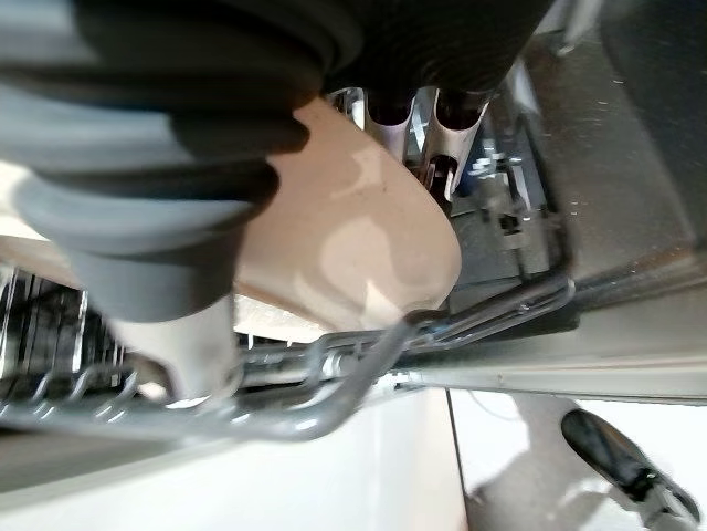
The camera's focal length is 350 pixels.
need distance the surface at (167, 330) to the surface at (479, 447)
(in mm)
I'd say 789 millimeters.
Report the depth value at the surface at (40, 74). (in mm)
The camera is 40 millimeters from the surface at (40, 74).
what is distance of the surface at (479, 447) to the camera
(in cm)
I'd estimate 71.4 centimeters.
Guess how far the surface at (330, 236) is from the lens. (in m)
I'd say 0.100 meters.
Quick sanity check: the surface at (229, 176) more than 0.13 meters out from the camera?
no
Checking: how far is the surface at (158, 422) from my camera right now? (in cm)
Depth: 11.4 centimeters.
